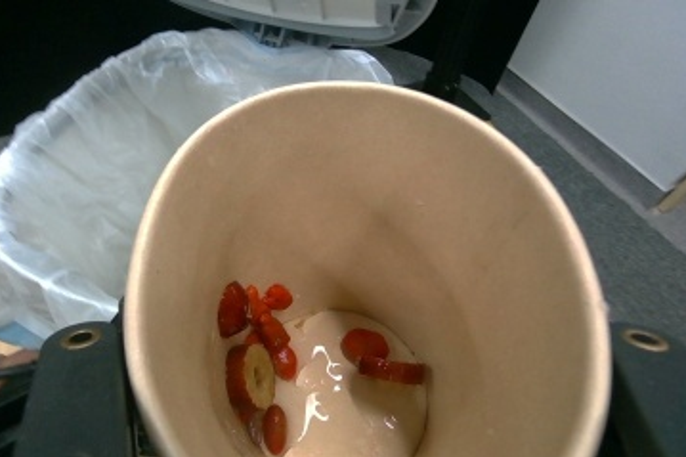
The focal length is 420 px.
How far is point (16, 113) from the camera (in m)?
1.22
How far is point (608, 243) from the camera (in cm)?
122.5
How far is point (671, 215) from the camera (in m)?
1.29
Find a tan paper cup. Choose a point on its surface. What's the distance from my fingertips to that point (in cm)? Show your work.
Where the fingertips would meet: at (331, 253), depth ≈ 11.2 cm
Tan paper cup: at (343, 192), depth ≈ 12.4 cm
Forward = object depth − fingertip depth = 12.4 − 11.2 = 1.2 cm
Right of the fingertips ≈ 0.4 cm
Down from the fingertips ≈ -1.8 cm
Distance = √(forward² + right² + down²) = √(1.2² + 0.4² + (-1.8)²) = 2.2 cm
